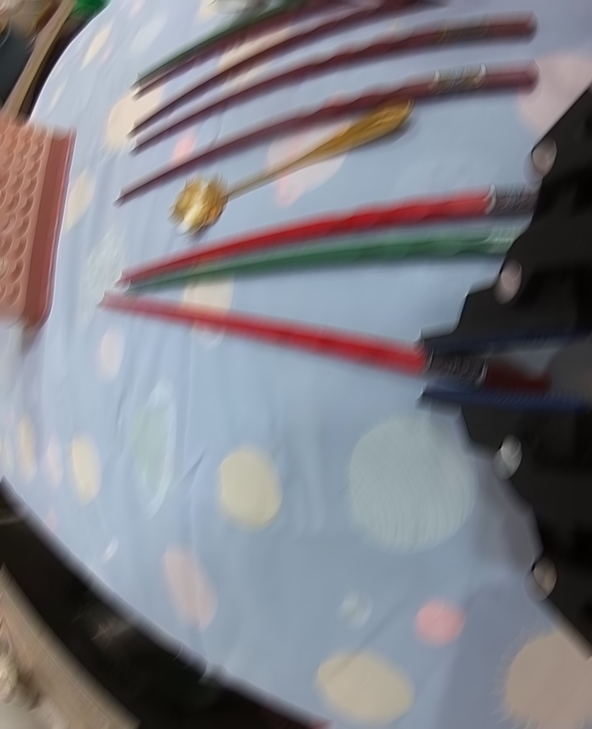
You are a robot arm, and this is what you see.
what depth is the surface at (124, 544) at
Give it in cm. roughly 22.4 cm
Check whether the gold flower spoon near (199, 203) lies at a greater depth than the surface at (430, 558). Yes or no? yes
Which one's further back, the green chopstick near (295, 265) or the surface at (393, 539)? the green chopstick near (295, 265)
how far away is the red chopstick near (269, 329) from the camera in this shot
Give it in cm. roughly 16.0 cm
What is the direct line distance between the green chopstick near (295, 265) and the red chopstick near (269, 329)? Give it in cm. roughly 2.7 cm
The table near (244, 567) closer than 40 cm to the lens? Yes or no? yes
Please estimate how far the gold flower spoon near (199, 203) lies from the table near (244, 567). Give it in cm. roughly 17.2 cm
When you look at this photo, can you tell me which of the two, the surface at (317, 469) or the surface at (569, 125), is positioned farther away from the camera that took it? the surface at (317, 469)
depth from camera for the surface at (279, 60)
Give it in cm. roughly 16.5 cm
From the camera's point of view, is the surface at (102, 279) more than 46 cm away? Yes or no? no
